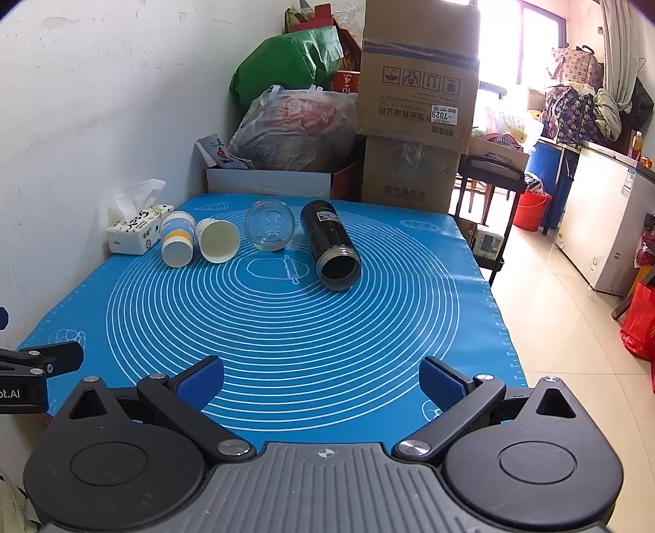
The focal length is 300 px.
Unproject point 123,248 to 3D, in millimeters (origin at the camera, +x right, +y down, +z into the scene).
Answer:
(-389, -75, 484)

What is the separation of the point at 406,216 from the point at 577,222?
180.6 cm

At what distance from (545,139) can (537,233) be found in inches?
30.05

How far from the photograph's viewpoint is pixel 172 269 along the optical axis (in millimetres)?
462

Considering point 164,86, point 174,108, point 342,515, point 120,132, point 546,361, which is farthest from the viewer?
point 546,361

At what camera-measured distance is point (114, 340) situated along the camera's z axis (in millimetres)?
318

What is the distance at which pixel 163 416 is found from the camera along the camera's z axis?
0.226ft

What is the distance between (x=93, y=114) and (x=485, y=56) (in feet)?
10.59

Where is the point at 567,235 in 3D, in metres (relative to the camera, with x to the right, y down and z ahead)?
(1.729, -0.383, 1.689)

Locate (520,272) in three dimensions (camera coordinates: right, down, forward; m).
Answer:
(1.083, -0.086, 1.476)

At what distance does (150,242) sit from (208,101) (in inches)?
19.75

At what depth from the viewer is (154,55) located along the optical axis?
450 millimetres

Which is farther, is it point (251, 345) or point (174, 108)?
point (174, 108)

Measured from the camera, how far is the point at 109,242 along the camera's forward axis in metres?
0.48

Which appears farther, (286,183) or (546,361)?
(546,361)

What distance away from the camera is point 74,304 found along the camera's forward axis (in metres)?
0.37

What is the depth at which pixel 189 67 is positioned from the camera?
58.1 centimetres

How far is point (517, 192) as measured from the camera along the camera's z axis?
0.71 m

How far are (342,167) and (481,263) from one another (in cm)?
50.4

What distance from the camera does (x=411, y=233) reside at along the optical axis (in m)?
0.61

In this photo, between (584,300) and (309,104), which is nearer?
(309,104)

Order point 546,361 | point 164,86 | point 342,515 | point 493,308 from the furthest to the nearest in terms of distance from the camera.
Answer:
point 546,361 → point 164,86 → point 493,308 → point 342,515

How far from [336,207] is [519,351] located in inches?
34.83
